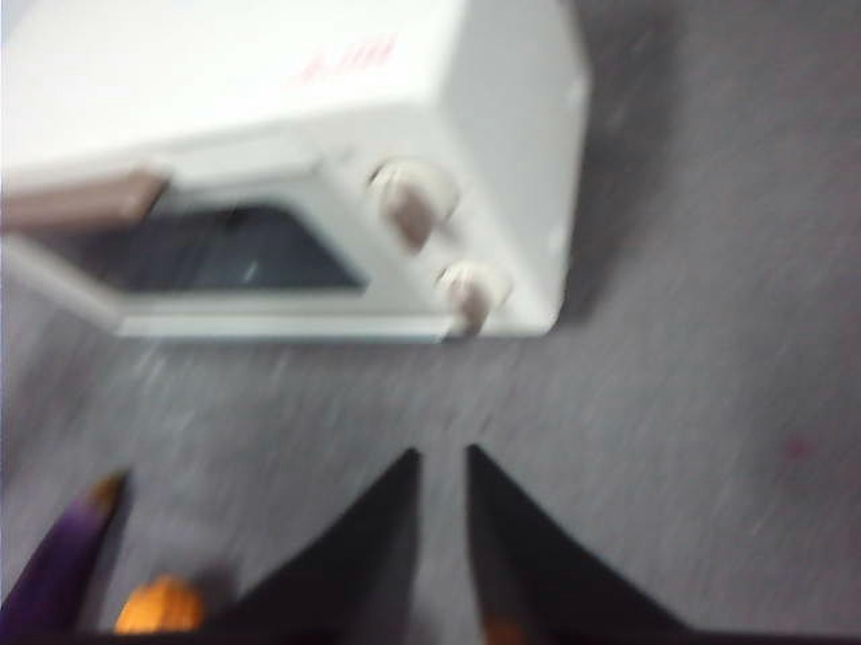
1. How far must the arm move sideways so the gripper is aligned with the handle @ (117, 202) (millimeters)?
143 mm to the left
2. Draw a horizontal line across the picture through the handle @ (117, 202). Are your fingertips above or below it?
below
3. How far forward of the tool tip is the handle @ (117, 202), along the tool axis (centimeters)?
16.5 cm
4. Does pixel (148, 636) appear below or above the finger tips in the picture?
below
